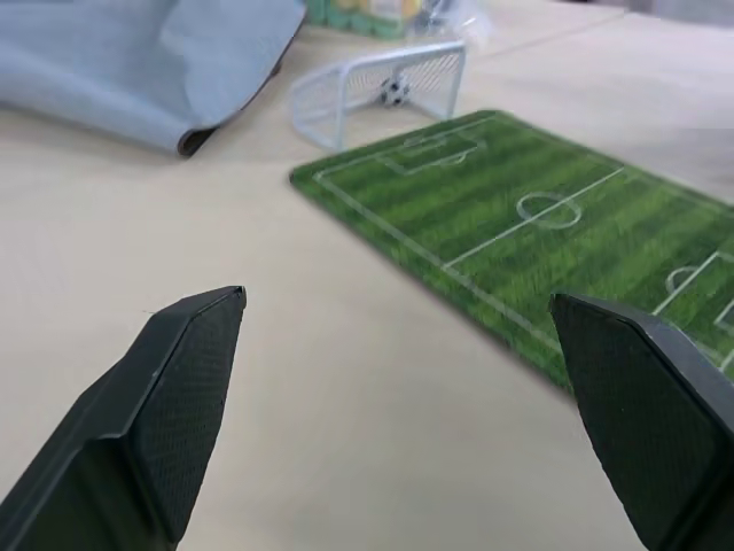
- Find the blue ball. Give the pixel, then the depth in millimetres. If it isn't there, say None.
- None
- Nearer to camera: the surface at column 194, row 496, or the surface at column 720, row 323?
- The surface at column 194, row 496.
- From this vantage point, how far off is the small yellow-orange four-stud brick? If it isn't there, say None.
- None
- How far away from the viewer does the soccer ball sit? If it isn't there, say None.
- About 355 millimeters.
